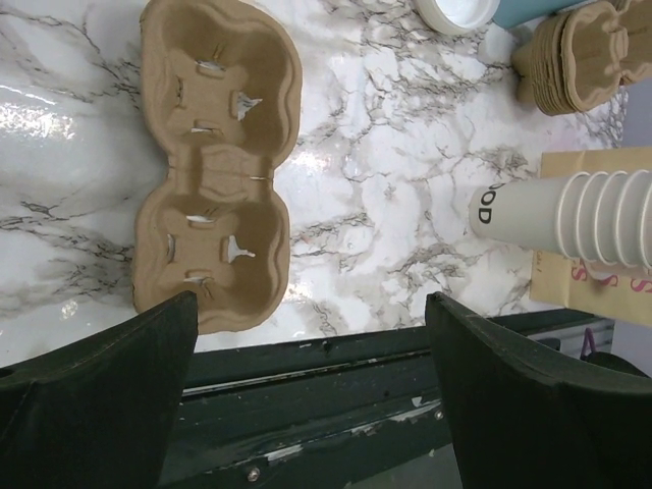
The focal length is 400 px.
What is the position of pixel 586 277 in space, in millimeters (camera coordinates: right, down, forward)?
(329, 36, 505)

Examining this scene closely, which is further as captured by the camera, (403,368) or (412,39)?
(403,368)

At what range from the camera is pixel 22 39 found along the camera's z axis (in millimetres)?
223

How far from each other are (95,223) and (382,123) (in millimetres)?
259

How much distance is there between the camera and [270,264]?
0.286 meters

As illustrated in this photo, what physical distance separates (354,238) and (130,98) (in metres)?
0.213

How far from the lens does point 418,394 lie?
459mm

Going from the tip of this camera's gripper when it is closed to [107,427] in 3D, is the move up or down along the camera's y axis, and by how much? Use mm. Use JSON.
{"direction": "down", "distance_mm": 21}

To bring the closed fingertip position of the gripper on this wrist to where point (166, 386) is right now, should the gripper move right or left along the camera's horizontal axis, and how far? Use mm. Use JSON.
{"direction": "left", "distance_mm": 42}

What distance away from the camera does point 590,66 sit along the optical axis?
0.466 m

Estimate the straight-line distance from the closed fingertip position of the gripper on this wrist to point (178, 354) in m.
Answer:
0.049

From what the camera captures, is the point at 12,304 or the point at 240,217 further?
the point at 240,217

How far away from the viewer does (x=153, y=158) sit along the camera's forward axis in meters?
0.270

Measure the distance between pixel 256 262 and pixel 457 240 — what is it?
0.268 meters

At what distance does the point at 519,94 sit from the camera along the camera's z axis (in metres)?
0.495

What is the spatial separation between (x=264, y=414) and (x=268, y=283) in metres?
0.132

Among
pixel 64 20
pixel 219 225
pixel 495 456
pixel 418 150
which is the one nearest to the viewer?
pixel 495 456

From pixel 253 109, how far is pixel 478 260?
1.101ft

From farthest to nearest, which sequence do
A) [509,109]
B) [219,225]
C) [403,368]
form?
[509,109] > [403,368] > [219,225]

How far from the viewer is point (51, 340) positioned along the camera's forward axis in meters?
0.248

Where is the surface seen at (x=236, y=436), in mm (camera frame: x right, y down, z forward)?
(-77, 156, 331)

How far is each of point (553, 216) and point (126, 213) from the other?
1.206 feet

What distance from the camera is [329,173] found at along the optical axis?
13.88 inches

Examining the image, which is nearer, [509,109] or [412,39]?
[412,39]

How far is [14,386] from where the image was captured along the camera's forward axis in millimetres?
64

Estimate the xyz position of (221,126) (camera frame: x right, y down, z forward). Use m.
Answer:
(-0.078, -0.090, 0.291)

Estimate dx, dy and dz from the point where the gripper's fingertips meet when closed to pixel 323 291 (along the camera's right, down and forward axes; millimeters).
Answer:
(2, 20, 215)
